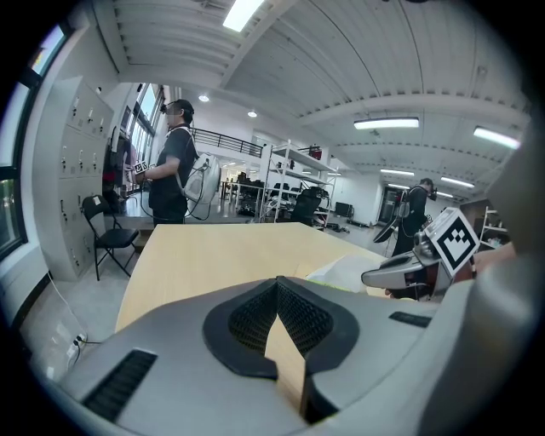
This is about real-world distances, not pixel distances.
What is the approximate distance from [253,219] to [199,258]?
7.599 feet

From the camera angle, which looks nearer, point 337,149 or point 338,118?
point 338,118

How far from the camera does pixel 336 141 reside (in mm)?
3292

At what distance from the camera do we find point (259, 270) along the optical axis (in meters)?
0.373

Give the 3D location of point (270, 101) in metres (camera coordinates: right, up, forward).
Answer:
(-0.077, 2.317, 2.077)

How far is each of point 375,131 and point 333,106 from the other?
930 millimetres

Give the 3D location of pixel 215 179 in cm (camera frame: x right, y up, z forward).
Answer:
(-47.9, 30.4, 96.7)

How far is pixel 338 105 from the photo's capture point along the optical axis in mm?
1770

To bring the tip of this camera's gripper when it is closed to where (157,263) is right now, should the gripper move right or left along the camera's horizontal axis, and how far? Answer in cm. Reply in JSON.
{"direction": "left", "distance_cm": 33.2}

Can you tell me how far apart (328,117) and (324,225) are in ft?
8.762

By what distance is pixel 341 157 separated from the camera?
3.924 m

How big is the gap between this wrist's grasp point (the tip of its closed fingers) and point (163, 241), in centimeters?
50.5

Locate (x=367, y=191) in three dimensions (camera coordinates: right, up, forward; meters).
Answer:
(4.152, 1.140, 4.947)

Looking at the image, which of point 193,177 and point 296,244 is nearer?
point 296,244

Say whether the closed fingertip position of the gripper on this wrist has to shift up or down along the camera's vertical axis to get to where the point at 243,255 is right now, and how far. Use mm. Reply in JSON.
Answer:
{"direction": "down", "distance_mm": 85}

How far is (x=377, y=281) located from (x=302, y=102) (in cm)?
295.1

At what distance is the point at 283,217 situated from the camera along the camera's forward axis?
2.574 m

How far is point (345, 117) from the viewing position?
81.98 inches

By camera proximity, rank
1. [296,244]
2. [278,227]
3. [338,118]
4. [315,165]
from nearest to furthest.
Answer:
1. [296,244]
2. [278,227]
3. [338,118]
4. [315,165]

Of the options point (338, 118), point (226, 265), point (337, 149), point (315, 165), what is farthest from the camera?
point (337, 149)

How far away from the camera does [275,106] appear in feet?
7.134

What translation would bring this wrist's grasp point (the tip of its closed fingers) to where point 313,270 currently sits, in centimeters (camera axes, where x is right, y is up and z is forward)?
(13.0, -13.4, 30.7)

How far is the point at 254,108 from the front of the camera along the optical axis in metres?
2.053

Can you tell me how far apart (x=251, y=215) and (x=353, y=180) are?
16.639 feet

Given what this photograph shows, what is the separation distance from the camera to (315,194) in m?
2.272

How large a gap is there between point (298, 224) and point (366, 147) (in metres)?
3.739

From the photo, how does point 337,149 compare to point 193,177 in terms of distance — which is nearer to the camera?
point 193,177
